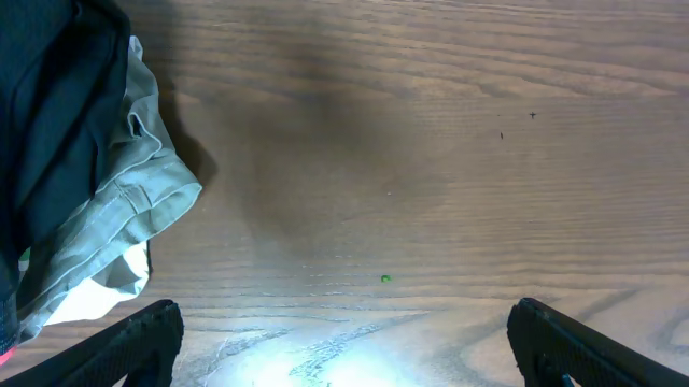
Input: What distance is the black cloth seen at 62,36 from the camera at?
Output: Close to 15.4cm.
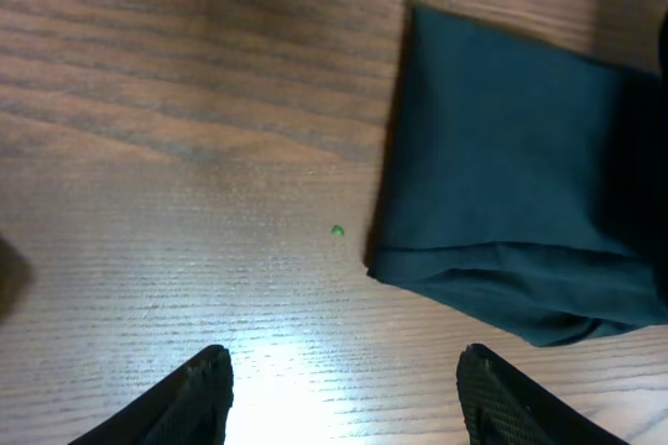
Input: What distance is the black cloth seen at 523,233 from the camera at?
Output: Close to 25.6cm.
